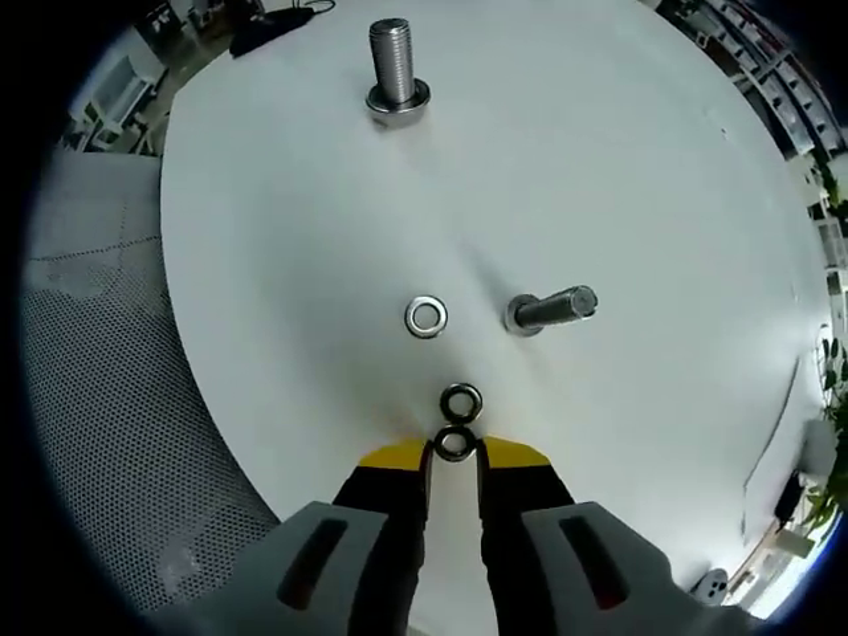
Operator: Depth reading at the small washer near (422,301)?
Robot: Roughly 5.0 inches from the viewpoint.
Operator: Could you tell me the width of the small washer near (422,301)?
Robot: It's about 0.8 inches across.
